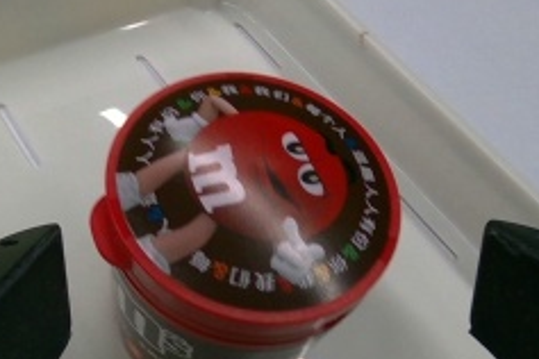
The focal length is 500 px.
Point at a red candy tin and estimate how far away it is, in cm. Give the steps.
Location: (249, 210)
Opposite edges: (133, 114), (323, 328)
Apparent span = √((323 − 133)² + (328 − 114)²) = 286 px
Actual span ≈ 6.1 cm
Distance from the camera = focal length × actual span / apparent span = 500 × 6.1 / 286 = 10.7 cm
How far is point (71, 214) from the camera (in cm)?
17.6
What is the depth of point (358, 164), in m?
0.11
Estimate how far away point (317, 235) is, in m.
0.10
